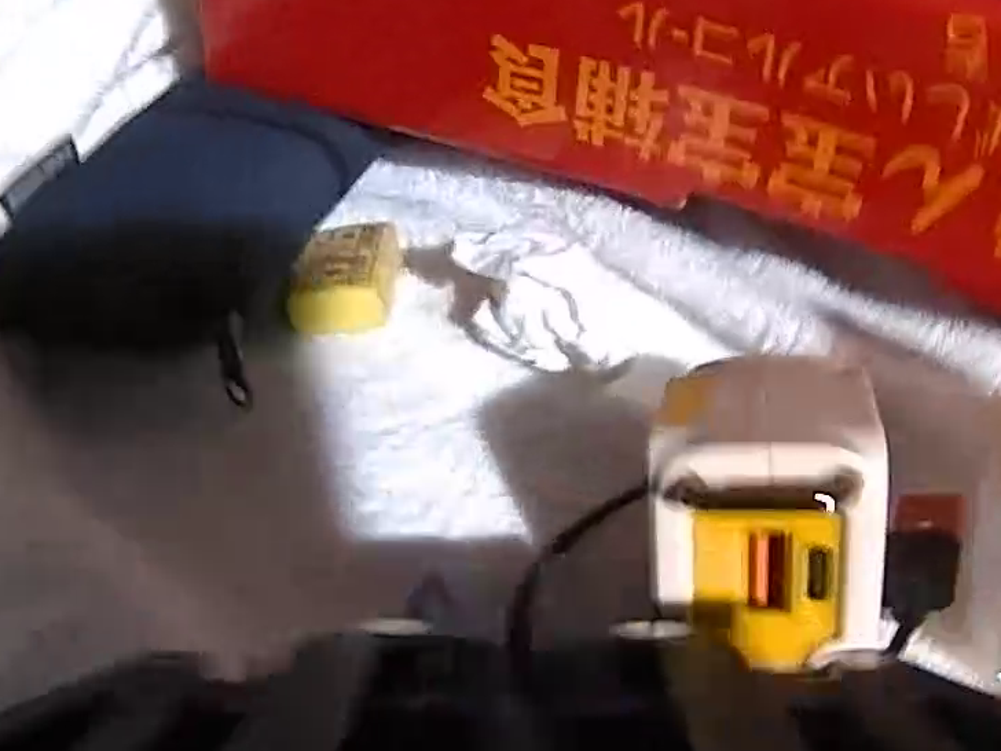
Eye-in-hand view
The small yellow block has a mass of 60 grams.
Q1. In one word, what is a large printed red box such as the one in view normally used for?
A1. Packaging

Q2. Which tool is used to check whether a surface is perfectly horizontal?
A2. A spirit level

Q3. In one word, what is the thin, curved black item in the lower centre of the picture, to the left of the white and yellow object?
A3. Cable

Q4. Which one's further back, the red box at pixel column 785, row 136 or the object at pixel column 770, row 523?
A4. I think the red box.

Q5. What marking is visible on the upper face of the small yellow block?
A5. The upper face of the small yellow block bears dark printed markings.

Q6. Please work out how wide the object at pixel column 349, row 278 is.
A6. About 2.4 centimeters, judging by the image.

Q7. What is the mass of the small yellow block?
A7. 60 grams

